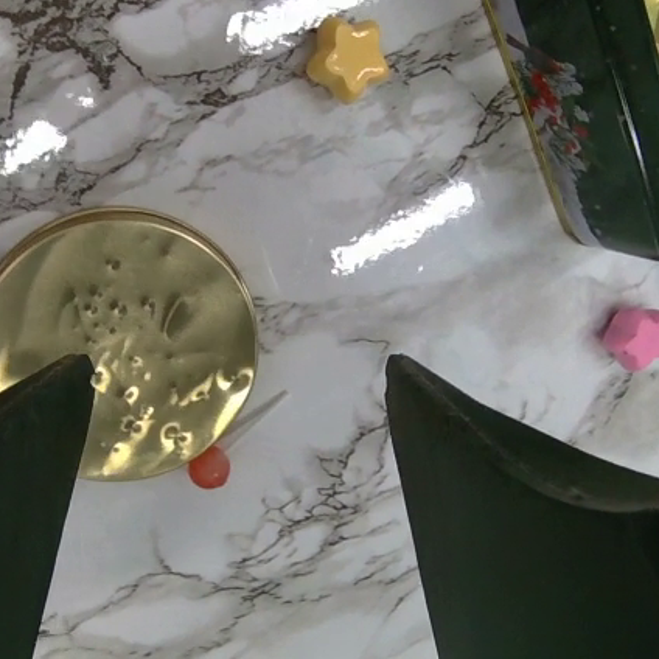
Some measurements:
1. Which of the orange star located at 345,64 and the pink candy located at 636,336 is at the greater distance from the camera?
A. the pink candy
B. the orange star
A. the pink candy
2. With the gripper opened to 4.2cm, will the orange star located at 345,64 fit between the fingers?
A. Yes
B. No
A. Yes
3. Compute the norm of the vector from the orange star located at 345,64 to the gold round lid located at 125,286.
A. 4.8cm
B. 8.8cm
B. 8.8cm
